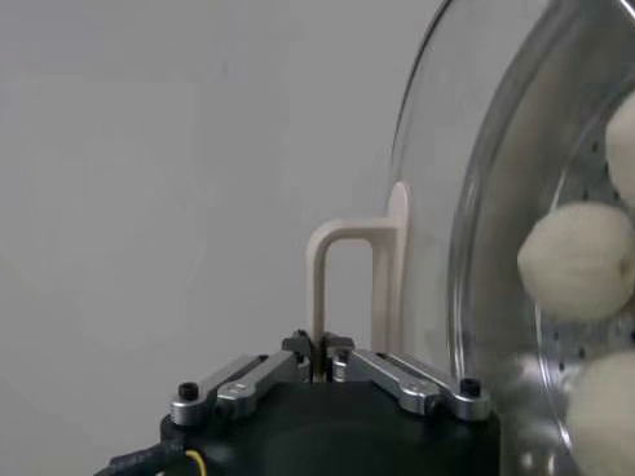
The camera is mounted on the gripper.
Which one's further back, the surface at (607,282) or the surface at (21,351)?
The surface at (21,351).
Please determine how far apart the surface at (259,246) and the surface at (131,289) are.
17.3cm.
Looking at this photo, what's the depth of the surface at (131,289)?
52.3cm.
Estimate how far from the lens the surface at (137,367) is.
52.8cm.
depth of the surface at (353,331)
53.0cm.
